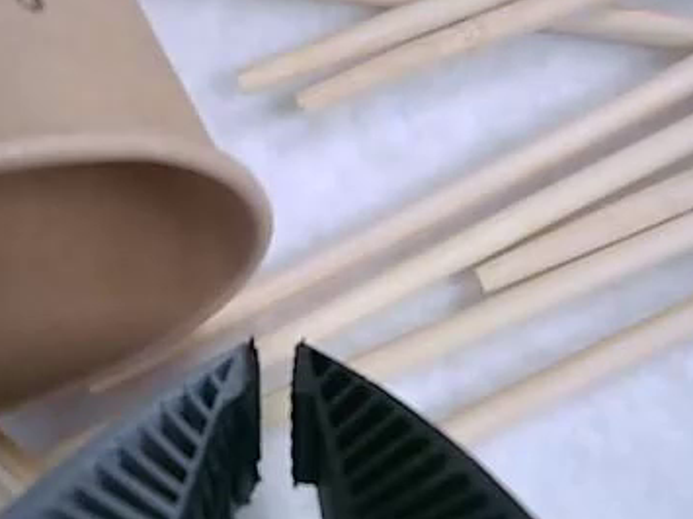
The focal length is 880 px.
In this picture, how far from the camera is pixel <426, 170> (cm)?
14.5 centimetres.
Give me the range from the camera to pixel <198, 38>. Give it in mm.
151 millimetres.
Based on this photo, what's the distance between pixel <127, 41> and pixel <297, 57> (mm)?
58 millimetres.
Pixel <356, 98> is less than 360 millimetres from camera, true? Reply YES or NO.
YES.
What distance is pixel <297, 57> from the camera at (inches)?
5.8 inches.
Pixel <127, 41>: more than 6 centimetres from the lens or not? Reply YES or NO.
YES.
